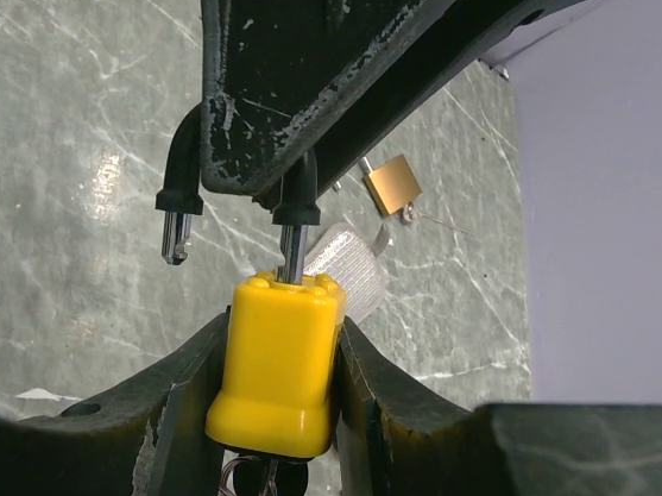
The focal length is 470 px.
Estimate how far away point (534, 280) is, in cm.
66.0
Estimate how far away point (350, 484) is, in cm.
9.5
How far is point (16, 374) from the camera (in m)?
0.30
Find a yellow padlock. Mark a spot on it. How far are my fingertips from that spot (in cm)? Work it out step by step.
Where the fingertips would meet: pixel (281, 326), depth ≈ 14.9 cm
Yellow padlock: pixel (272, 405), depth ≈ 9.7 cm
Forward = object depth − fingertip depth = 9.7 − 14.9 = -5.2 cm
Right of the fingertips ≈ 0.0 cm
Down from the fingertips ≈ 1.0 cm
Straight-line distance = √(forward² + right² + down²) = √((-5.2)² + 0.0² + 1.0²) = 5.3 cm
